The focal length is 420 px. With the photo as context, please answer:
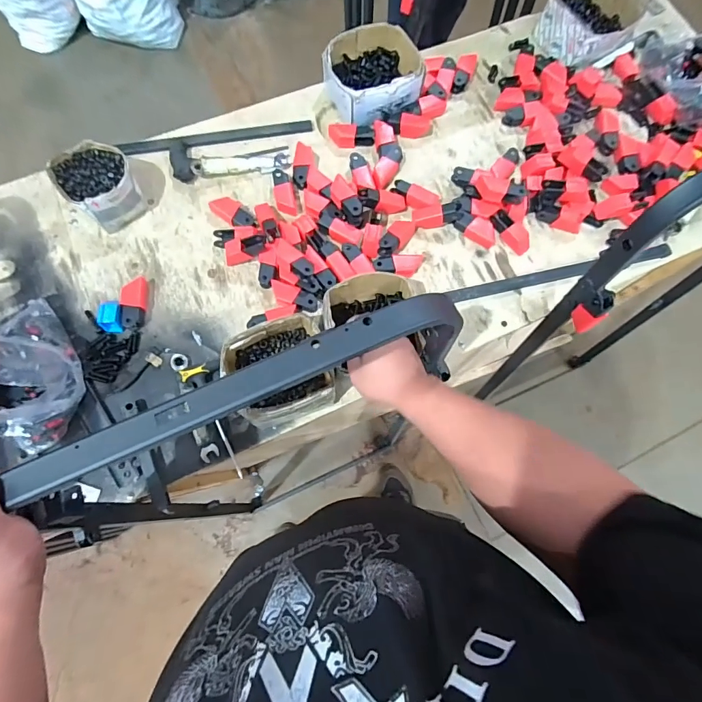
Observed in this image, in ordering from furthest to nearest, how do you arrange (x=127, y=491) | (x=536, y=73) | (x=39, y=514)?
(x=536, y=73), (x=127, y=491), (x=39, y=514)

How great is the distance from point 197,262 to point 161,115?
70.56 inches

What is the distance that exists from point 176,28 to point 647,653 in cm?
267.7

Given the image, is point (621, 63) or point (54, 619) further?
point (54, 619)

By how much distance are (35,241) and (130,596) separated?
1.097 meters

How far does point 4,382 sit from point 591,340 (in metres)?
1.665

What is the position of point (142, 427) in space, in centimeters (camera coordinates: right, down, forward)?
(-17.4, 6.4, 34.9)

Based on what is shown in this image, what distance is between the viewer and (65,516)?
0.450 metres

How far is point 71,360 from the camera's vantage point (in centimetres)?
64.0

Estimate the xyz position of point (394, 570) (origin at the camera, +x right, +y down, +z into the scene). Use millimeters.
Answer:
(30, 150, 287)

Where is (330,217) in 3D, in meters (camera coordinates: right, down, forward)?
(-0.036, -0.240, 0.753)

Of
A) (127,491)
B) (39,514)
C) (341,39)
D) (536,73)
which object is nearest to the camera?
(39,514)

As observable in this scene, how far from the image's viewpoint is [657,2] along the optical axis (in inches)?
41.75

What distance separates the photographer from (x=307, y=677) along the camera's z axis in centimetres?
23.3

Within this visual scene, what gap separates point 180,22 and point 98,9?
0.357 m

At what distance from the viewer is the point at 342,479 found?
4.584ft

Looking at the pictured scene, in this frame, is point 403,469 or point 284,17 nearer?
point 403,469

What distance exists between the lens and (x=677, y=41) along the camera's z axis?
0.972 meters

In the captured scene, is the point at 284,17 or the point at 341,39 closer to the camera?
the point at 341,39

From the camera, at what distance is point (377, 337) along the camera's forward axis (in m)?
0.381

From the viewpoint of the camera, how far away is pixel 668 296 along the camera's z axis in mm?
1157

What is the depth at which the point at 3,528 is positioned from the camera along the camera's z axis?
12.81 inches

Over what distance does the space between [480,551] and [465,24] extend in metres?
2.014
